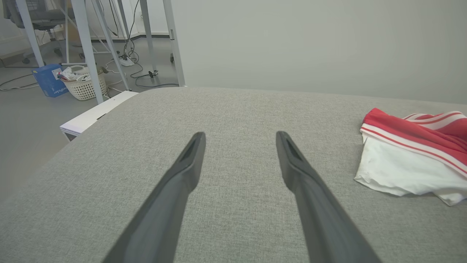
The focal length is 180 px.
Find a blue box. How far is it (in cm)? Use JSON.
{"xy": [54, 88], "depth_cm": 117.4}
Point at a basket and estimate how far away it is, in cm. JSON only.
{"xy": [80, 88], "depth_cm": 110.0}
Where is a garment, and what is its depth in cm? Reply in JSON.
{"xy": [414, 155], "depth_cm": 21.8}
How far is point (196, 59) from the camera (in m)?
0.67
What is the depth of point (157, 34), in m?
2.57
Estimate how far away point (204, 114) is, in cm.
33.3
